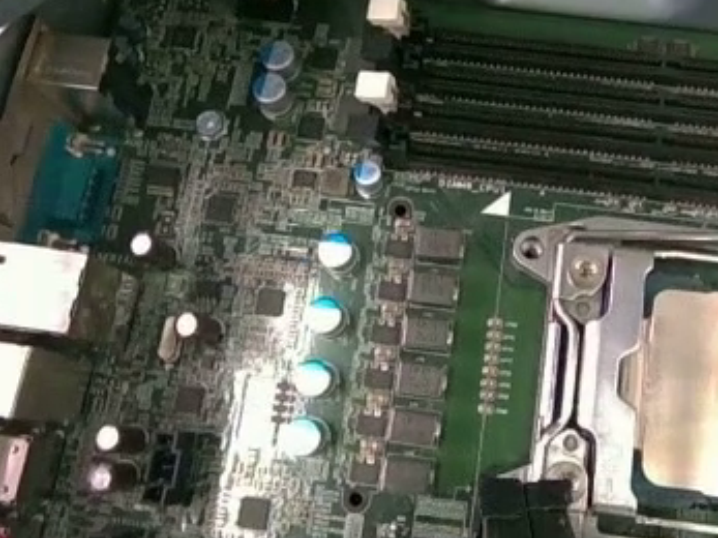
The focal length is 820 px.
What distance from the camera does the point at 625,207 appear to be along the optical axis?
189 mm

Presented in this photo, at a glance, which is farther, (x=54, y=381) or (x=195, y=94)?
(x=195, y=94)

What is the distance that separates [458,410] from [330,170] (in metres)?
0.064

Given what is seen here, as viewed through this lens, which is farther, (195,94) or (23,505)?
(195,94)

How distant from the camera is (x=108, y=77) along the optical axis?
190mm

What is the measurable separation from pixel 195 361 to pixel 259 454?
26 millimetres

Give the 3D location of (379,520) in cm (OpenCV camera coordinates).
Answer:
(0.5, 5.4, 18.3)

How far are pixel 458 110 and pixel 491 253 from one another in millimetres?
36

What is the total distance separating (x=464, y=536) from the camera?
0.180 metres

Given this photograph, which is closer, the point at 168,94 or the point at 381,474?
the point at 381,474

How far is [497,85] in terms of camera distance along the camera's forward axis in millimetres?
197

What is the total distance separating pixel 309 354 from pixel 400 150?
0.051 m

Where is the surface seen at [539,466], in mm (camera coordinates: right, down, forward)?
(39, 42, 177)

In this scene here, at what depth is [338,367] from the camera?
0.191 meters

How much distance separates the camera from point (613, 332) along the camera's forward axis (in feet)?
0.583

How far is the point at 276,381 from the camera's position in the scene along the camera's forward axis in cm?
19.3

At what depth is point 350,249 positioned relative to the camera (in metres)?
0.188

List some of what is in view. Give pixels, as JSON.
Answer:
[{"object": "thin wire lever", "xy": [549, 340]}]
